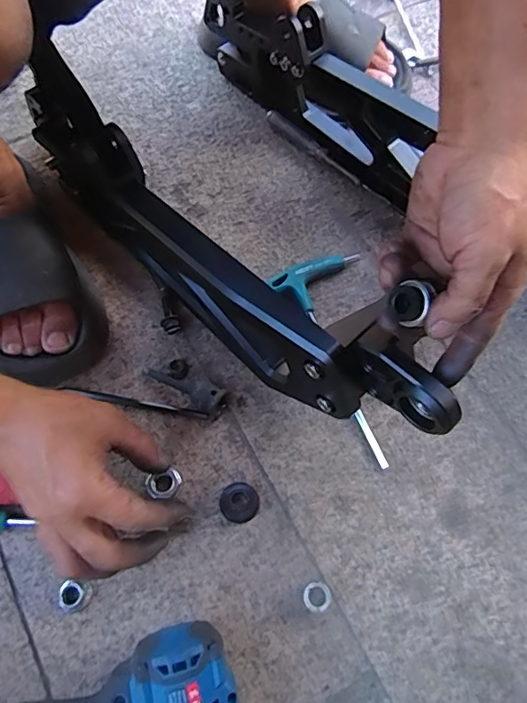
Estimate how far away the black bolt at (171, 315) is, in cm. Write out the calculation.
Edges: (164, 296), (172, 335)
True size ≈ 3.6 cm
Apparent size = √((172 − 164)² + (335 − 296)²) = 40 px
Focal length ≈ 500 px
Distance from the camera = focal length × true size ÷ apparent size = 500 × 3.6 ÷ 40 = 45.0 cm
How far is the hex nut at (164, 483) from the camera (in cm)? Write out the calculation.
Edges: (145, 483), (182, 483)
True size ≈ 2.9 cm
Apparent size = 182 − 145 = 37 px
Distance from the camera = focal length × true size ÷ apparent size = 500 × 2.9 ÷ 37 = 39.2 cm
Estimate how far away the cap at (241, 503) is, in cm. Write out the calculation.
Edges: (239, 481), (239, 524)
True size ≈ 3.4 cm
Apparent size = 524 − 481 = 43 px
Distance from the camera = focal length × true size ÷ apparent size = 500 × 3.4 ÷ 43 = 39.5 cm
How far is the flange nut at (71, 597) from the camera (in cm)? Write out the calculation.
Edges: (71, 580), (71, 611)
True size ≈ 2.3 cm
Apparent size = 611 − 580 = 31 px
Distance from the camera = focal length × true size ÷ apparent size = 500 × 2.3 ÷ 31 = 37.1 cm
